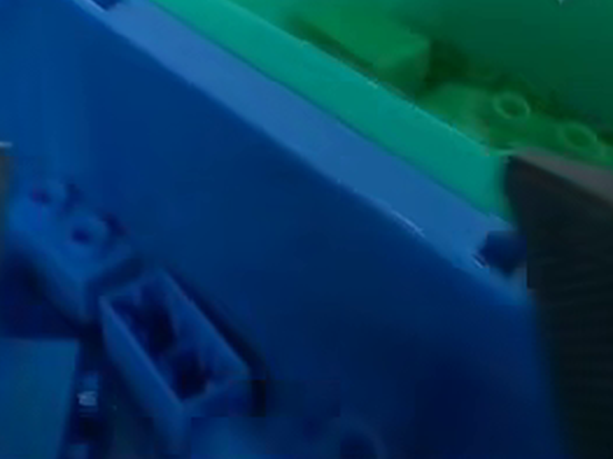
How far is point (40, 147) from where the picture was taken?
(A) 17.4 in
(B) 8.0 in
B
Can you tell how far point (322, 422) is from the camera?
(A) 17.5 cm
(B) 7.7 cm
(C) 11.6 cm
A
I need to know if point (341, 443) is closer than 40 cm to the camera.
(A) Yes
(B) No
A
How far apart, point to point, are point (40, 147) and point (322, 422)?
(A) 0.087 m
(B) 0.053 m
A
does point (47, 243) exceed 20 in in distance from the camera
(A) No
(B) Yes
A
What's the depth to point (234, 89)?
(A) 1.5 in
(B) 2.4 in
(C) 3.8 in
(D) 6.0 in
D
